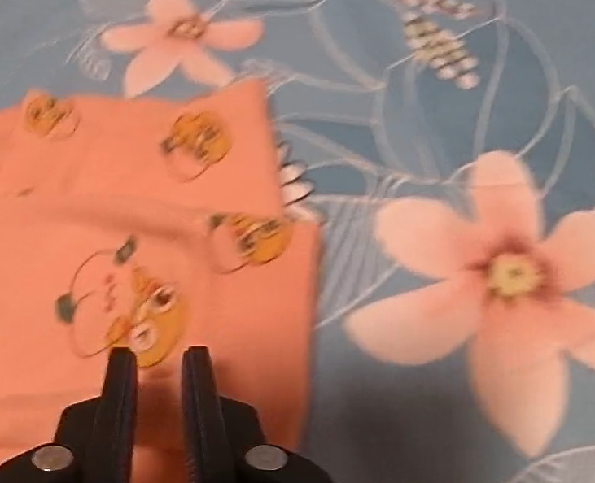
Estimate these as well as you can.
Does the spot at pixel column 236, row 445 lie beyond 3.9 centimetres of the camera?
yes

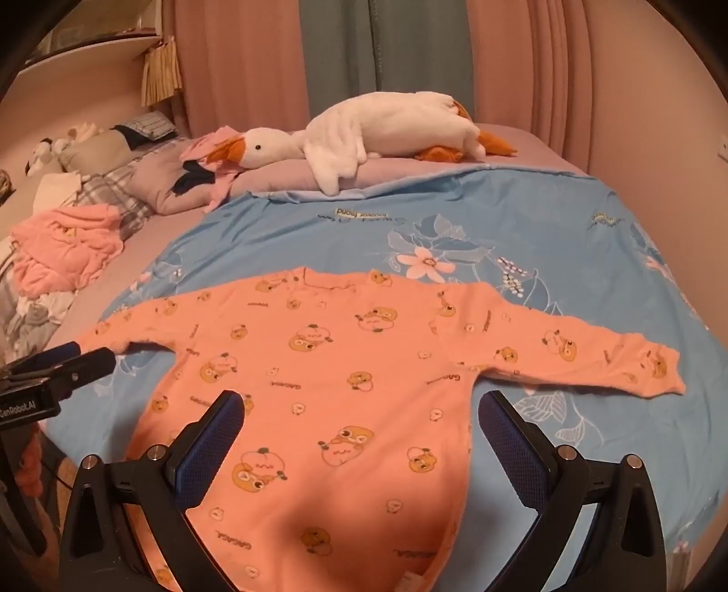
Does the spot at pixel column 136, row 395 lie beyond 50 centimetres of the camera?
no

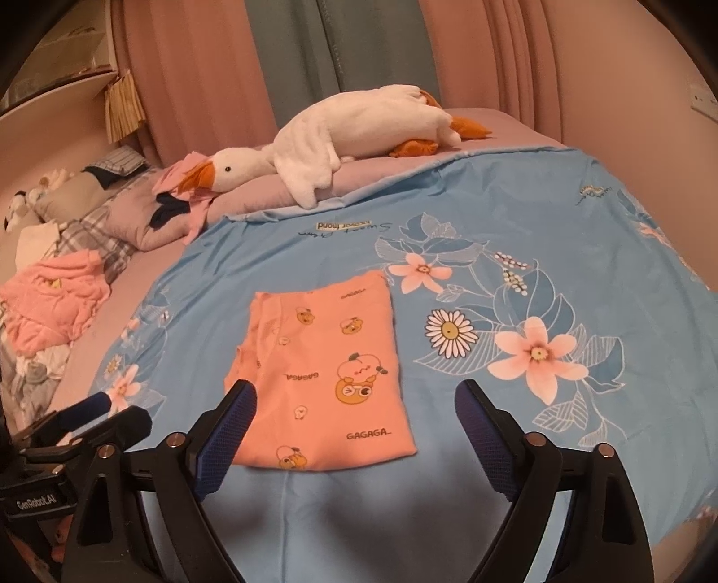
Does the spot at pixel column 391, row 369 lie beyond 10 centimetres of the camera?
yes

